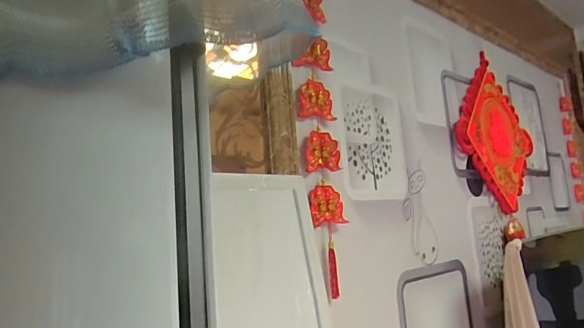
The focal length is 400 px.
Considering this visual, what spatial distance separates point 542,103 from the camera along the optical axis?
2104mm

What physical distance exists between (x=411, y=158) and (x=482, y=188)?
462 millimetres

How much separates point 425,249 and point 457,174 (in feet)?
1.187

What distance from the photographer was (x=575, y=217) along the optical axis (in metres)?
2.165

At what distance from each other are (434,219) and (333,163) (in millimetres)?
538

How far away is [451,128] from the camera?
59.06 inches

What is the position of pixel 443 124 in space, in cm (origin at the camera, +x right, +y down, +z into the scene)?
(56.0, -14.7, 147.7)

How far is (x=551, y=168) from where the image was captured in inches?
82.70

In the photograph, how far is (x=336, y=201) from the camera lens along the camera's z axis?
1070 mm

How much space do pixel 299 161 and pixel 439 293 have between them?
729 millimetres

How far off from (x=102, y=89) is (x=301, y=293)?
0.749 metres

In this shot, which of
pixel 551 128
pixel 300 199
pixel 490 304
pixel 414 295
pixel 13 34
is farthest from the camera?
pixel 551 128

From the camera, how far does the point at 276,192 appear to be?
906 mm

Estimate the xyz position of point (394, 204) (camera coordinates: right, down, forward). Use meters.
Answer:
(0.319, 0.126, 1.246)

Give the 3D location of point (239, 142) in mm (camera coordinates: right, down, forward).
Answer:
(-126, -50, 956)

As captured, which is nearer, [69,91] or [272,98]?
[69,91]

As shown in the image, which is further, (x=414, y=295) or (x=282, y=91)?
(x=414, y=295)

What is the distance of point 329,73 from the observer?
1.060 metres

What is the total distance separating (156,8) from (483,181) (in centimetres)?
159.4

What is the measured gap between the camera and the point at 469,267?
1490 millimetres

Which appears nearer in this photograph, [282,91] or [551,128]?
[282,91]

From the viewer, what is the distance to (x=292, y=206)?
93.4cm

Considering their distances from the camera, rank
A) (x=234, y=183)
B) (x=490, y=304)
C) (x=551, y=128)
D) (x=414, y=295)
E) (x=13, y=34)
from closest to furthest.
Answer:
(x=13, y=34)
(x=234, y=183)
(x=414, y=295)
(x=490, y=304)
(x=551, y=128)
